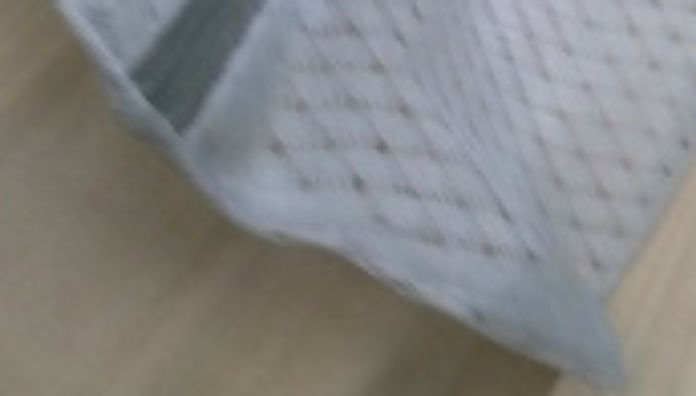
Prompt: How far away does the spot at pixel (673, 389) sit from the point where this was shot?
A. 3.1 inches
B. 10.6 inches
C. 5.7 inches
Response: C. 5.7 inches

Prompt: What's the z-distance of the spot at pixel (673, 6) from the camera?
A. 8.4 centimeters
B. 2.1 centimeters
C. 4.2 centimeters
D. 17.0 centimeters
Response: D. 17.0 centimeters

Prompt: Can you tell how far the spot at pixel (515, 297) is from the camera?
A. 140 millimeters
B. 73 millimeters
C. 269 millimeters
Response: A. 140 millimeters

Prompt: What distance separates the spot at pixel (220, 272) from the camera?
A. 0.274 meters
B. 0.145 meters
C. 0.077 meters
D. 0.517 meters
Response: B. 0.145 meters

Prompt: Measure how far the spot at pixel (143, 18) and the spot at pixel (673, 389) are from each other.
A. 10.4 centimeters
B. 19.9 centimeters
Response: A. 10.4 centimeters

